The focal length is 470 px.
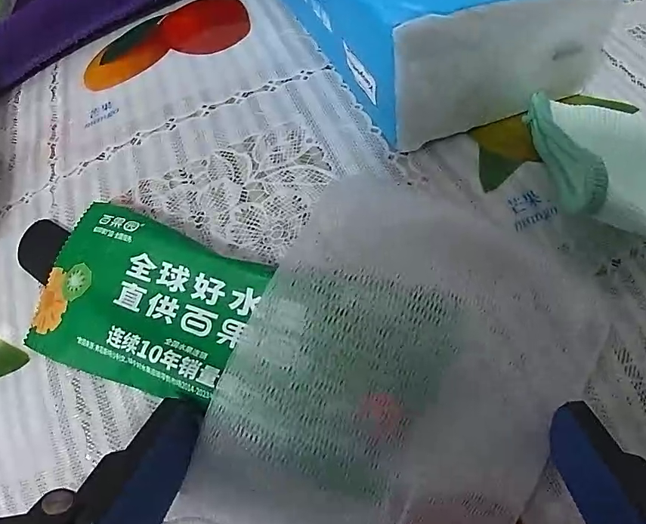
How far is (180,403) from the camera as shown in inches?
4.28

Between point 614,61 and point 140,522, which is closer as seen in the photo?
point 140,522

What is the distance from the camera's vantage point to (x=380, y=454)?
0.353 ft

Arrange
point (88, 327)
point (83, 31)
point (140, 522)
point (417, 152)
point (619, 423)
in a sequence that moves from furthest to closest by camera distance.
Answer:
point (83, 31) > point (417, 152) > point (88, 327) > point (619, 423) > point (140, 522)

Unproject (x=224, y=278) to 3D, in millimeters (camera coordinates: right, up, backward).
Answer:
(-28, -4, -127)

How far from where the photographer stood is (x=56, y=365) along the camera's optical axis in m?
0.127

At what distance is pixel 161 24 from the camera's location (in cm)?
20.0

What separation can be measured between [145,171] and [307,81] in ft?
0.226

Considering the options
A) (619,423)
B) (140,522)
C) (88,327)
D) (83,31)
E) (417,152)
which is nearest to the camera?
(140,522)

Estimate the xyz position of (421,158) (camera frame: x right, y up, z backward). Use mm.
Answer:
(32, 34, -146)

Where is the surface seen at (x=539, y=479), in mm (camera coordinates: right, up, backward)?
(54, -56, -99)

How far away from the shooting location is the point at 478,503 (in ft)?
0.324

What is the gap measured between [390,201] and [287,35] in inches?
3.92

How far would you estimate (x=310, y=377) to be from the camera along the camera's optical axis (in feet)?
0.384

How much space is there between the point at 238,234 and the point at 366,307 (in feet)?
0.150

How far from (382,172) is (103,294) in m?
0.095

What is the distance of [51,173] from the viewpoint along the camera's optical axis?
0.164 metres

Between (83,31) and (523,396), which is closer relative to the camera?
(523,396)

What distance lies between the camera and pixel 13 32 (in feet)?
0.573

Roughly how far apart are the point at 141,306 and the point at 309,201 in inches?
2.35

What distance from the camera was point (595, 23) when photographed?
11.9cm

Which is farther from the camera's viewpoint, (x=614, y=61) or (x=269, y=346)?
(x=614, y=61)

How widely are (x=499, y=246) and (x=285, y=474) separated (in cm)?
8.7
